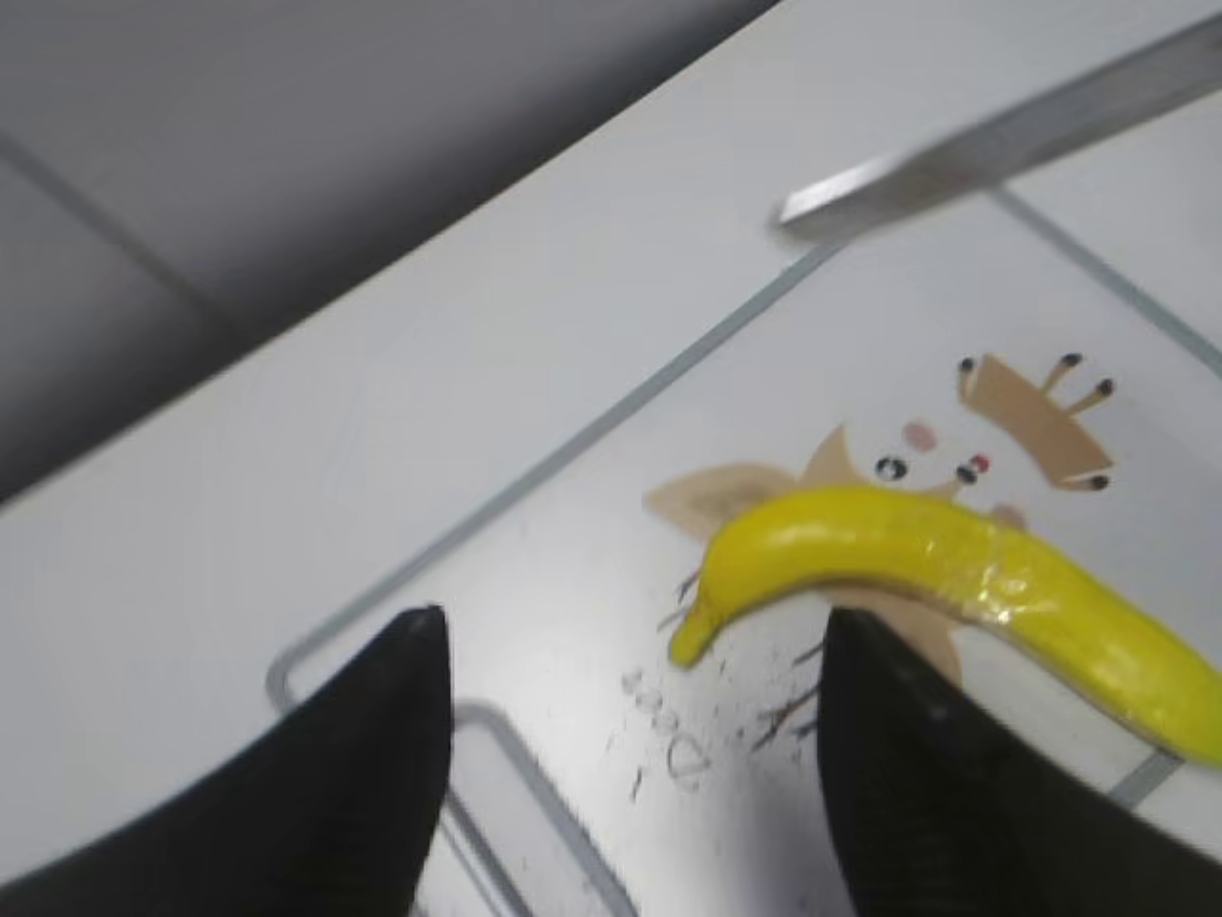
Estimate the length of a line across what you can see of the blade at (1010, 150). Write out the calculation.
Real size ≈ 3.0 cm
Endpoints: (995, 114), (1020, 172)
Size in the image = √((1020 − 995)² + (172 − 114)²) = 63 px
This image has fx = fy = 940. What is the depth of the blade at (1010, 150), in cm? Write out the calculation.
Distance from the camera = focal length × real size ÷ size in the image = 940 × 3.0 ÷ 63 = 44.8 cm
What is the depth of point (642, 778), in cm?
32.9
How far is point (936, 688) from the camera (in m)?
0.10
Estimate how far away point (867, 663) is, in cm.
10.3
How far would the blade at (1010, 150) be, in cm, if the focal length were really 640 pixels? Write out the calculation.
Distance from the camera = focal length × real size ÷ size in the image = 640 × 3.0 ÷ 63 = 30.5 cm
